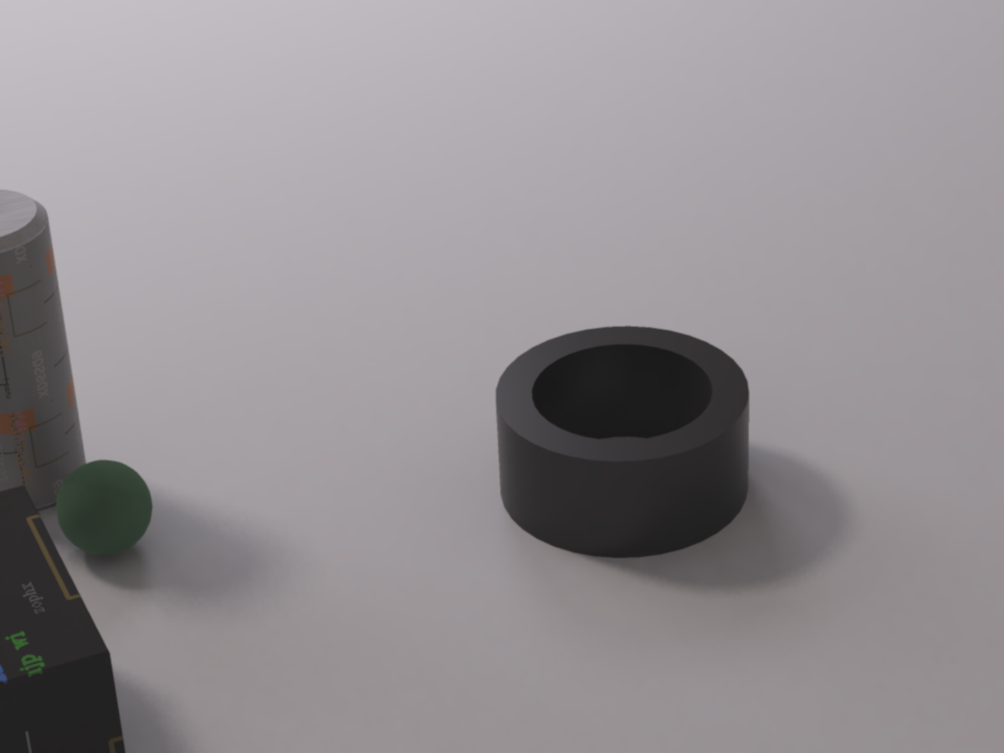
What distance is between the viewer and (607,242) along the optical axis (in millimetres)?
1294

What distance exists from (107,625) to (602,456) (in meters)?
0.211

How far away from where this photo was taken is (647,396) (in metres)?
1.129

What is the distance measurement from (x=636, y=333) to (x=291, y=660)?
221mm

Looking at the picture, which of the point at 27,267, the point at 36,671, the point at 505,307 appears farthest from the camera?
the point at 505,307

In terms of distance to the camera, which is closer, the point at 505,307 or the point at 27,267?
the point at 27,267

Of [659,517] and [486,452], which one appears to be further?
[486,452]

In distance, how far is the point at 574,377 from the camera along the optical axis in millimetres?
1120

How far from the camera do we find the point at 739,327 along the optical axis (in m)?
1.218

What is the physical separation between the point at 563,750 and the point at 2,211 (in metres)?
0.324

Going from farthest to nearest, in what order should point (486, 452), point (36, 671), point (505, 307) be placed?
point (505, 307) > point (486, 452) > point (36, 671)

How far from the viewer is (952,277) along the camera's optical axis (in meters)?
1.249

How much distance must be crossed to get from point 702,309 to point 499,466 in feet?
0.597

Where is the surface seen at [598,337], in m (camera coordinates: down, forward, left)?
(-0.017, 1.122, -0.042)

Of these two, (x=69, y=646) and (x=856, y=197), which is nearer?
(x=69, y=646)

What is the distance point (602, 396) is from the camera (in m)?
1.130

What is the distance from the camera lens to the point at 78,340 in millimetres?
1234

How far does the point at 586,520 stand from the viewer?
1059mm

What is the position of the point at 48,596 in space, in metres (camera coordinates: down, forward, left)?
(0.080, 0.935, 0.164)

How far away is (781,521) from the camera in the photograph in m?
1.082

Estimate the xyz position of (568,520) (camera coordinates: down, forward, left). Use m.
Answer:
(0.059, 1.062, -0.027)

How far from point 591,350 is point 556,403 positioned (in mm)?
27

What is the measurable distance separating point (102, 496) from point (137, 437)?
0.337ft
